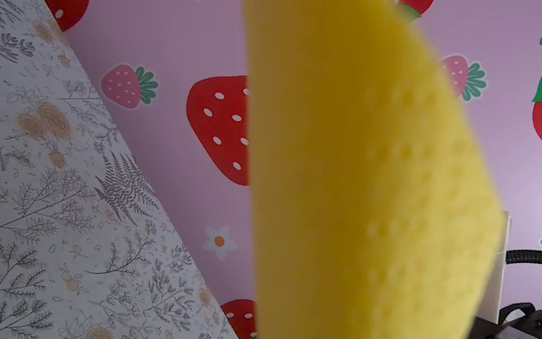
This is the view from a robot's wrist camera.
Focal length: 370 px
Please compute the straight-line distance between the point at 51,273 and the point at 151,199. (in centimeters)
23.0
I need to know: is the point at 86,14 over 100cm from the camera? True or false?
false
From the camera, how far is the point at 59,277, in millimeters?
407
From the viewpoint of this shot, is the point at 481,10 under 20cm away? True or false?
false
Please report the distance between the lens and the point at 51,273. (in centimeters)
40.2
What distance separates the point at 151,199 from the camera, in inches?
24.6
